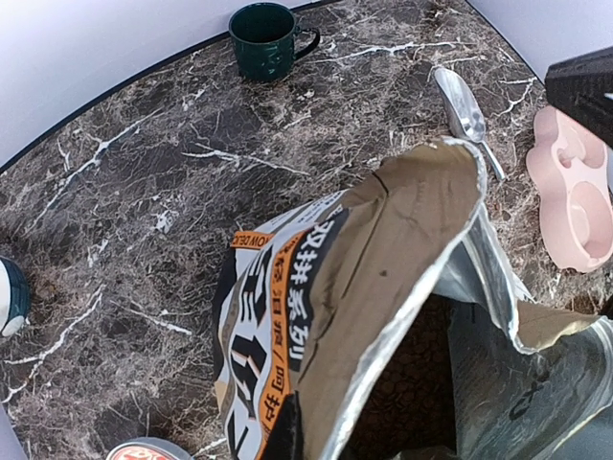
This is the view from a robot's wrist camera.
- How far do the fingertips need to slide left or right to match up with the pet food located at x=407, y=388 (millimetres)?
- right by 69 millimeters
- In this picture, how far from the camera is the pet food located at x=407, y=388 (millimetres)?
- around 191 millimeters
